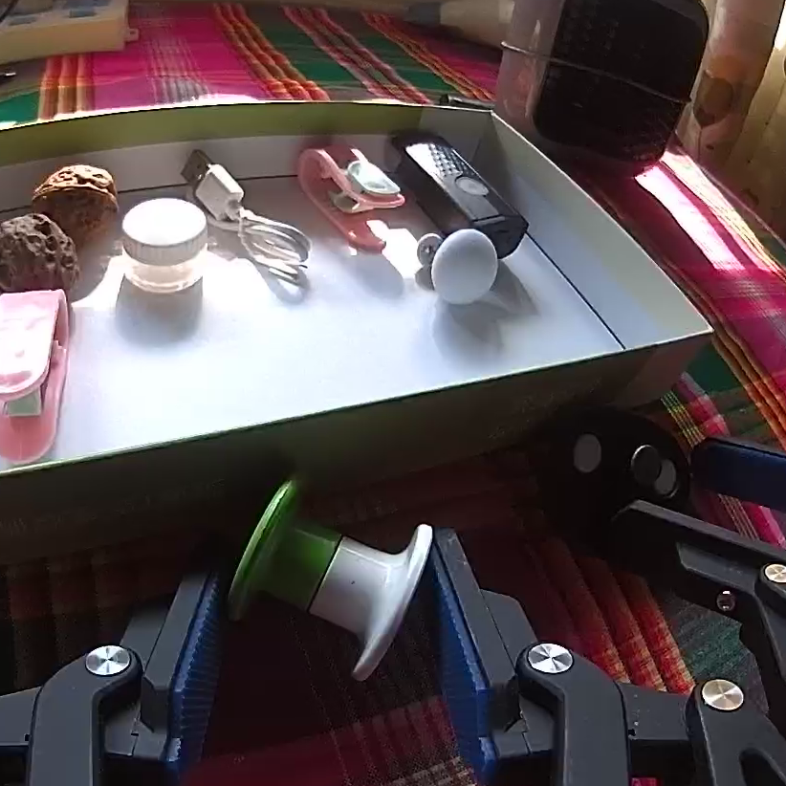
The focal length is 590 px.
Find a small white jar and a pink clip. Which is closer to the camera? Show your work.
Small white jar: pixel (163, 236), depth ≈ 16.9 cm
Pink clip: pixel (20, 370), depth ≈ 12.1 cm
Compare the depths: 12.1 < 16.9
Closer: pink clip
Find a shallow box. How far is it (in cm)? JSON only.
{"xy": [232, 382], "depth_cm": 16.3}
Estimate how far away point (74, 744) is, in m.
0.060
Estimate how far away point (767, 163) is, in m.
0.669
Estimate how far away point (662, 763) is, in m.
0.062
